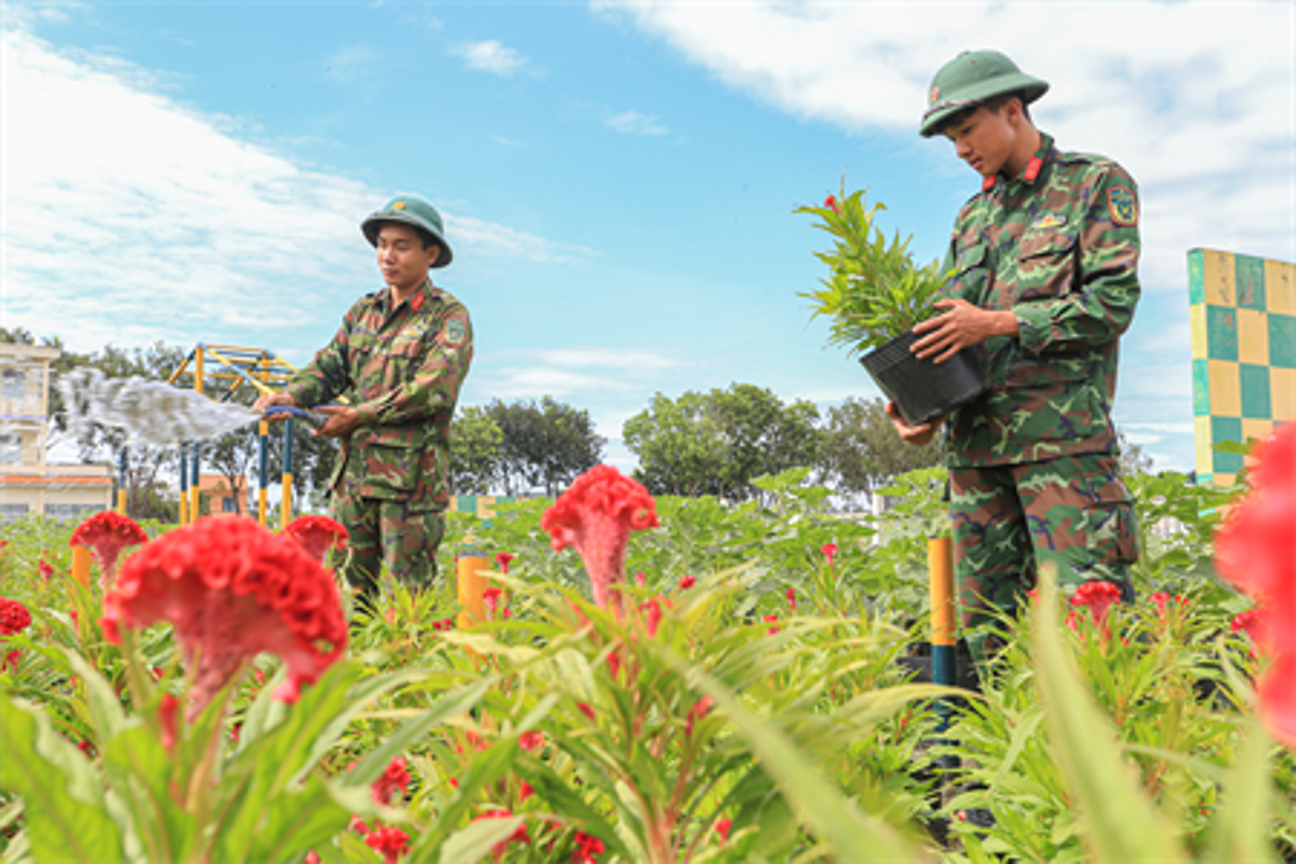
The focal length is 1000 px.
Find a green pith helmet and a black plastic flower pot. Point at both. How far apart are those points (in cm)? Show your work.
Green pith helmet: at (974, 87), depth: about 222.8 cm
Black plastic flower pot: at (923, 378), depth: about 218.6 cm
Offset across the image: about 66.4 cm
Depth offset = 222.8 - 218.6 = 4.2 cm
Distance = sqrt(offset across the image^2 + depth offset^2) = sqrt(66.4^2 + 4.2^2) = 66.5 cm
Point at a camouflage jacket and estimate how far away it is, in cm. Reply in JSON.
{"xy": [1052, 303], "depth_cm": 217.4}
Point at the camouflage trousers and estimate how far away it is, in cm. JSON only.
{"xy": [1038, 531], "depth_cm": 220.9}
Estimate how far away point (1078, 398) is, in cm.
223.5
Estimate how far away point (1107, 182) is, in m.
2.25
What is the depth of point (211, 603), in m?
0.84
